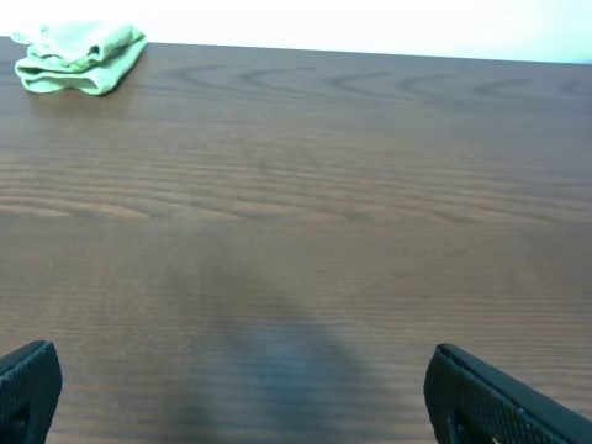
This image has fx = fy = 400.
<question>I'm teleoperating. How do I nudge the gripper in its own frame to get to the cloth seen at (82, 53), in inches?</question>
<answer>It's 6.7 inches left, 1.9 inches up and 15.5 inches forward in the gripper's frame.</answer>
